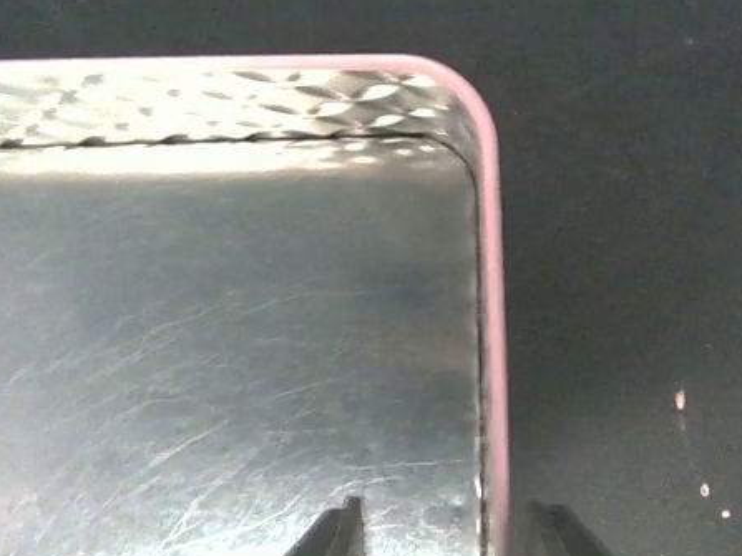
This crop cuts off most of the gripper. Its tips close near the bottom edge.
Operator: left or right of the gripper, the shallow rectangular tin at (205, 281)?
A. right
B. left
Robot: B
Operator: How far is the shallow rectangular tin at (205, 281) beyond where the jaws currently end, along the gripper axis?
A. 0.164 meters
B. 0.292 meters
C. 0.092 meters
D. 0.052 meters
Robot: D
